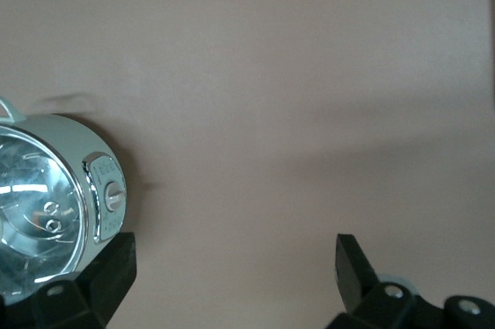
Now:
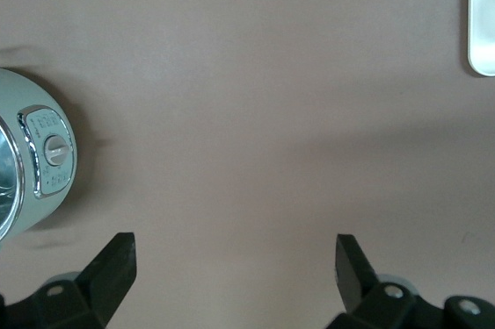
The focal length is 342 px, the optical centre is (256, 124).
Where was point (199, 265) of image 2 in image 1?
[241, 309]
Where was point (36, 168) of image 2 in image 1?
[97, 215]
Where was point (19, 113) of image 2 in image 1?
[83, 161]
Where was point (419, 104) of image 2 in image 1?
[458, 149]
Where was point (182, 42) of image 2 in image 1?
[231, 90]
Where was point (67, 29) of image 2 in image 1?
[121, 78]
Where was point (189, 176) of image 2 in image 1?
[234, 219]
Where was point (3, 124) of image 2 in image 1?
[71, 172]
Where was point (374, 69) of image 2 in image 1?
[413, 116]
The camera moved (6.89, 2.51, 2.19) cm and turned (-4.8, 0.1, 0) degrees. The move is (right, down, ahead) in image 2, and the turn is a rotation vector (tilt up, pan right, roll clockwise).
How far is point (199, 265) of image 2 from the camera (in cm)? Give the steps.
Same point in image 1: (241, 309)
Lens distortion: small
With the camera's turn undone = (241, 309) rotated by (4.8, -0.1, 0) degrees = (241, 274)
Shift in x = 241 − 199 = 42 px
Pixels from centre = 241 − 256 = -15 px
Depth = (focal length × move right − pixels from centre × move ahead) / shift = (342 × 6.89 − (-15) × 2.19) / 42 = (2356.38 − (-32.85)) / 42 = 2389.23 / 42 = 56.9 cm
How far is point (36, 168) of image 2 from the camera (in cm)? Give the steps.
Same point in image 1: (97, 215)
Lens distortion: small
With the camera's turn undone = (97, 215) rotated by (4.8, -0.1, 0) degrees = (99, 185)
Shift in x = 99 − 36 = 63 px
Pixels from centre = 99 − 256 = -157 px
Depth = (focal length × move right − pixels from centre × move ahead) / shift = (342 × 6.89 − (-157) × 2.19) / 63 = (2356.38 − (-343.83)) / 63 = 2700.21 / 63 = 42.9 cm
